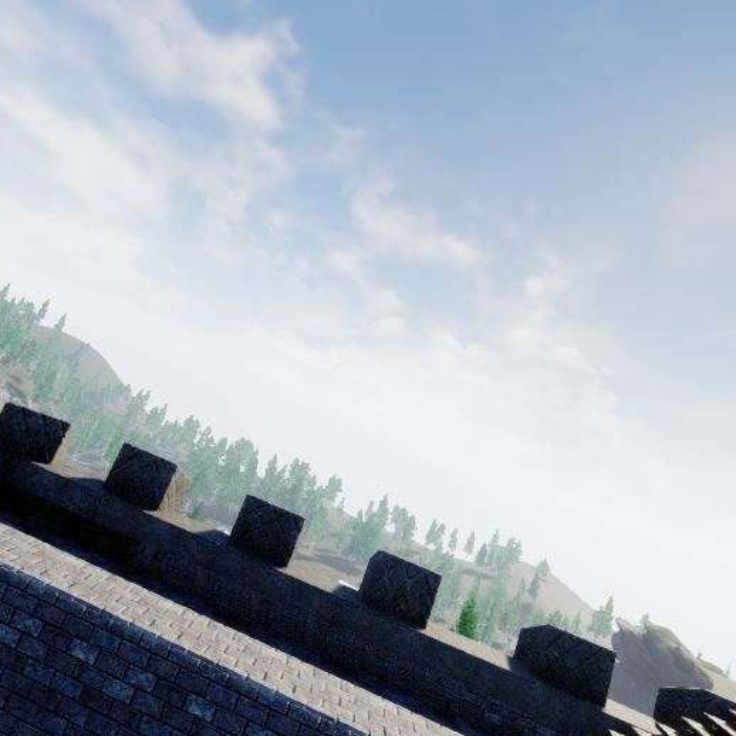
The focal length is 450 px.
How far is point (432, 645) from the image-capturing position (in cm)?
906

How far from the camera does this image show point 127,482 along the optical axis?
981cm

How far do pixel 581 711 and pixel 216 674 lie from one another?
7.24 m

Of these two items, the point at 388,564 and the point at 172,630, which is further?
the point at 388,564

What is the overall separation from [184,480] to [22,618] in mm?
5207

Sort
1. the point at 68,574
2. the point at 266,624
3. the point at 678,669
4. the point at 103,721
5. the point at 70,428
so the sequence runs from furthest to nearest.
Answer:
the point at 678,669, the point at 70,428, the point at 266,624, the point at 68,574, the point at 103,721

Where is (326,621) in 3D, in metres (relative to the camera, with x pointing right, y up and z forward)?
(-0.84, -4.87, 9.11)

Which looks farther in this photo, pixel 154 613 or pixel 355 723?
pixel 154 613

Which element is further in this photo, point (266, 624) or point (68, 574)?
point (266, 624)

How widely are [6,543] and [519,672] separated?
29.3ft

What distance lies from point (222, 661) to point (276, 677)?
672 mm

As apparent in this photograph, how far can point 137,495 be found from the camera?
977 centimetres

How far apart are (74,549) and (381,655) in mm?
6320

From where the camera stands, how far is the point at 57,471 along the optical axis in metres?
9.73

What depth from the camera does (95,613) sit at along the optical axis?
213 inches

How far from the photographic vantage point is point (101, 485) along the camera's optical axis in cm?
1001

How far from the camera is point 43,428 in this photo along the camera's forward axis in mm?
9866

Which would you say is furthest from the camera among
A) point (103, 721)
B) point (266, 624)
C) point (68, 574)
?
point (266, 624)

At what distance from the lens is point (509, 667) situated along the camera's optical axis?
30.3ft

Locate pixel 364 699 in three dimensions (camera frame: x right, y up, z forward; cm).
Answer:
(-6, -409, 594)

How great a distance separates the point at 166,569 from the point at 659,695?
10.6 m

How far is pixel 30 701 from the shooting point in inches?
206

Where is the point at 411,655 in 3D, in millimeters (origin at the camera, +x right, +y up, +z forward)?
(789, -5416, 9038)
